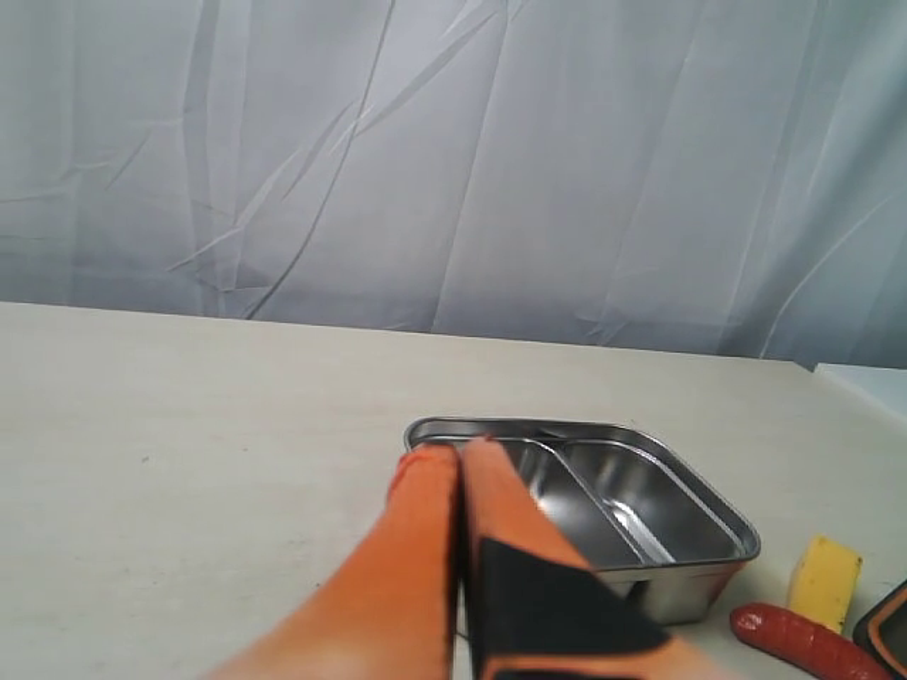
- Suppose the fingertips of the gripper sit at the origin. Along the camera axes, x right, y down, z forward, where is the cheese, in millimetres?
= (240, 146, 338)
- How far is the small glossy red sausage from the closed-fingertip point along each camera axis (x right, y down, z forward)? Report x, y, z in millimetres, measured from the fingertips.
= (192, 164, 309)
